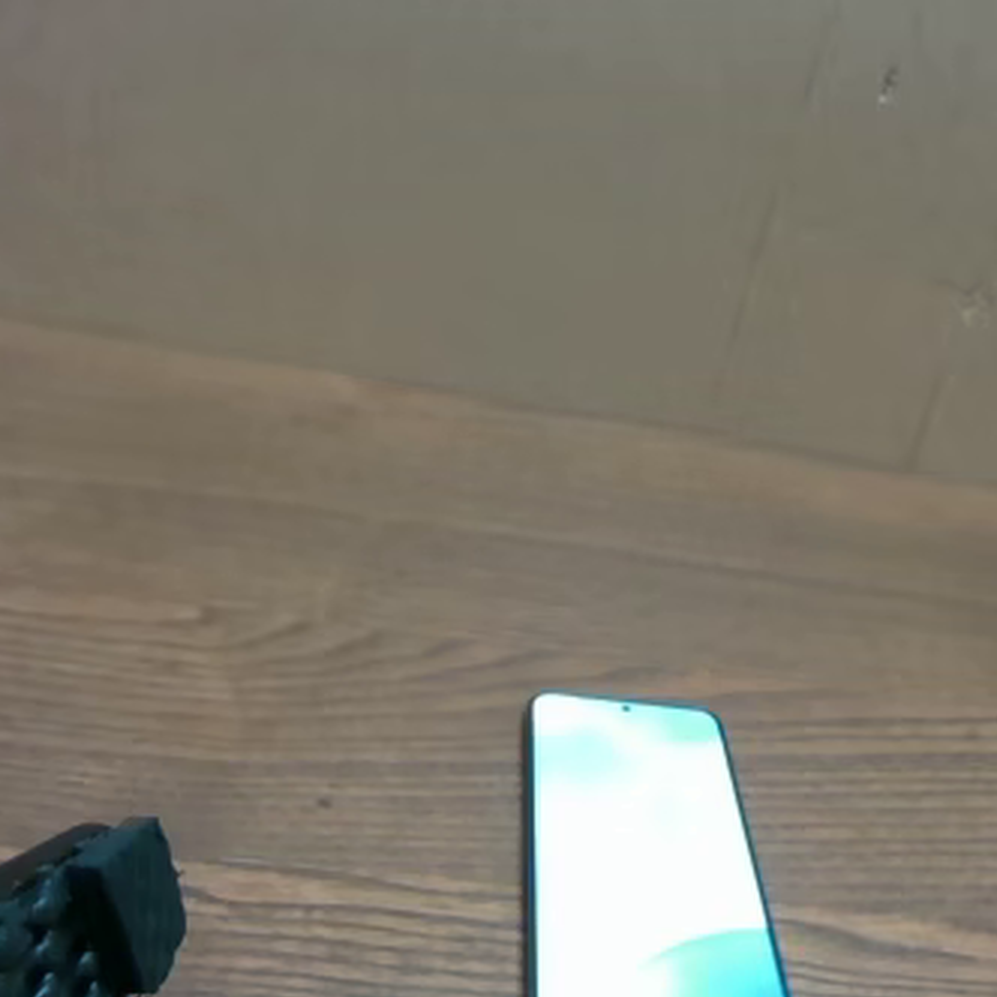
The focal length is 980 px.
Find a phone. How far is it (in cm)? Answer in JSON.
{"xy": [656, 980], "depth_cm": 27.3}
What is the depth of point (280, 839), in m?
0.295
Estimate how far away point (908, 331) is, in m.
0.612
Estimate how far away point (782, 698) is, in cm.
40.9
